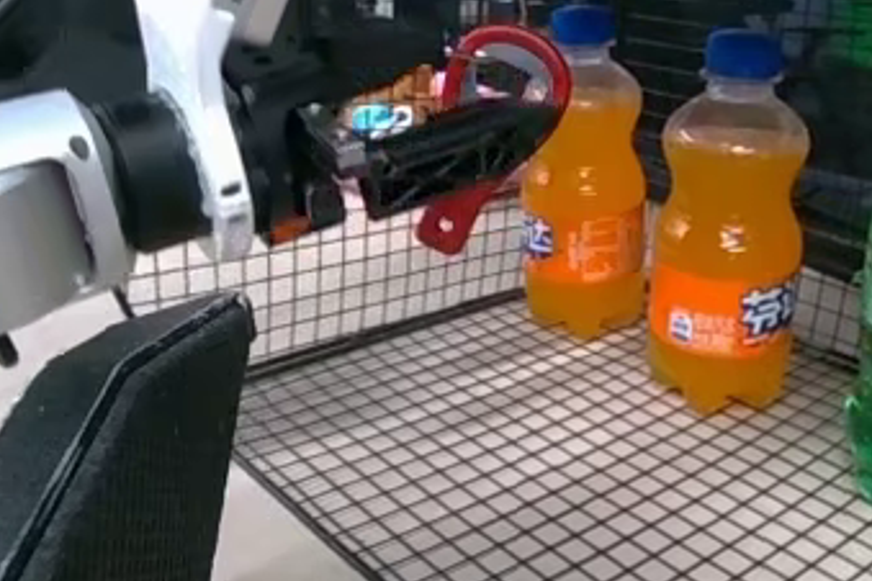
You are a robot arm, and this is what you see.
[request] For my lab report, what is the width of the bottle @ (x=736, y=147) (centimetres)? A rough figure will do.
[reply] My estimate is 6 cm.
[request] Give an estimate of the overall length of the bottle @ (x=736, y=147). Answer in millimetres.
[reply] 159 mm end to end.
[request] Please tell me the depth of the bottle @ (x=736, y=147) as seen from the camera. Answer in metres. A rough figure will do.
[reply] Approximately 0.40 m.
